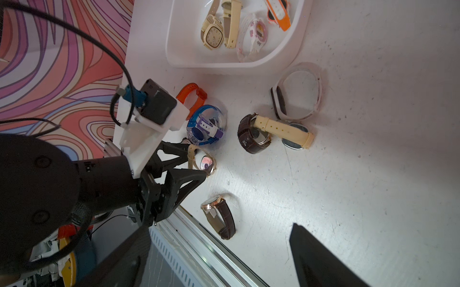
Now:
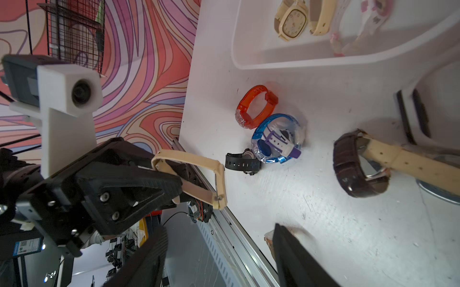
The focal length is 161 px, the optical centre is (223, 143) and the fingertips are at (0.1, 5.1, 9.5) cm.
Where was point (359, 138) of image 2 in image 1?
[253, 117]
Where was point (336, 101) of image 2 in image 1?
[243, 95]
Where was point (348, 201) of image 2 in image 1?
[253, 163]
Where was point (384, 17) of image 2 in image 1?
[263, 42]
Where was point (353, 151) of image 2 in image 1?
[247, 123]
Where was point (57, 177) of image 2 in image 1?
out of view
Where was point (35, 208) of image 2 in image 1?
out of view
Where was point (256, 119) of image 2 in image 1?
[190, 110]
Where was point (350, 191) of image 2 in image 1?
[246, 148]
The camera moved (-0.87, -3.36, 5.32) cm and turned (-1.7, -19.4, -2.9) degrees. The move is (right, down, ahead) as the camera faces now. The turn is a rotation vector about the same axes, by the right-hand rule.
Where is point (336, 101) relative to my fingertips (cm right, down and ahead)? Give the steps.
Same point in image 1: (243, 95)
Lens distortion: small
With the camera's turn undone = (243, 95) rotated by (1.7, 19.4, 2.9) degrees = (307, 87)
Shift in x = 307 - 336 = -29 px
Pixels from centre = 307 - 223 = 84 px
Depth = (focal length * move right - pixels from centre * move ahead) / shift = (161 * (-0.87) - 84 * 5.32) / (-29) = (-140.07 - 446.88) / (-29) = -586.95 / (-29) = 20.2 cm
Right of the camera ~ 14.2 cm
Down from the camera ~ -4.9 cm
From the fingertips = (right, down, depth) - fingertips = (14.2, -4.9, 20.2) - (0.1, 5.1, 9.5) = (14.1, -10.0, 10.7) cm
Between the fingers? no
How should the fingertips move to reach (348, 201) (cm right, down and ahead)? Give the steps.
Same point in image 1: (253, 163)
Lens distortion: small
With the camera's turn undone = (253, 163) rotated by (1.7, 19.4, 2.9) degrees = (314, 164)
Shift in y = 164 - 201 = -37 px
Pixels from centre = 164 - 143 = 21 px
Depth = (focal length * move down - pixels from centre * move ahead) / shift = (161 * (-3.36) - 21 * 5.32) / (-37) = (-540.96 - 111.72) / (-37) = -652.68 / (-37) = 17.6 cm
Right of the camera ~ 13.8 cm
Down from the camera ~ 6.0 cm
From the fingertips = (right, down, depth) - fingertips = (13.8, 6.0, 17.6) - (0.1, 5.1, 9.5) = (13.7, 0.9, 8.1) cm
Between the fingers? no
